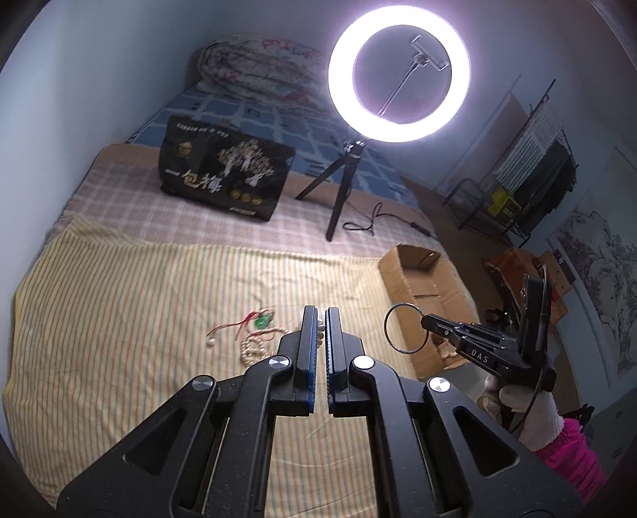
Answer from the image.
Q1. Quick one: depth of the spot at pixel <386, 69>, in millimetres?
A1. about 299 millimetres

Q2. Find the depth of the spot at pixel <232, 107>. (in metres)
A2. about 0.814 metres

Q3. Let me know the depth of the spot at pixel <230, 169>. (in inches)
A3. about 15.1 inches

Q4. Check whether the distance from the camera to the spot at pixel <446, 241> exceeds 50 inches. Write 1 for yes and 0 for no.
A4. 1

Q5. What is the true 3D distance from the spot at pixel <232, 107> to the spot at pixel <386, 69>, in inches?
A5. about 29.1 inches

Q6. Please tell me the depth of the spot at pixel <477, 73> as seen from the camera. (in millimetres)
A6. about 1269 millimetres

